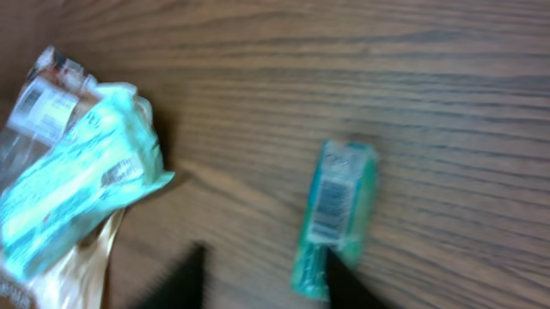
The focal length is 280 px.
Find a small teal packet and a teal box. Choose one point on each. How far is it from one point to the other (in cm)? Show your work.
Small teal packet: at (100, 171), depth ≈ 18.1 cm
Teal box: at (342, 192), depth ≈ 12.2 cm
Offset across the image ≈ 14.4 cm
Depth offset = 18.1 − 12.2 = 5.9 cm
Distance = √(offset across the image² + depth offset²) = √(14.4² + 5.9²) = 15.6 cm
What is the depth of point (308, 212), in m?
0.130
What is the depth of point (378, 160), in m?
0.168
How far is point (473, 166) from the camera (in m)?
0.153
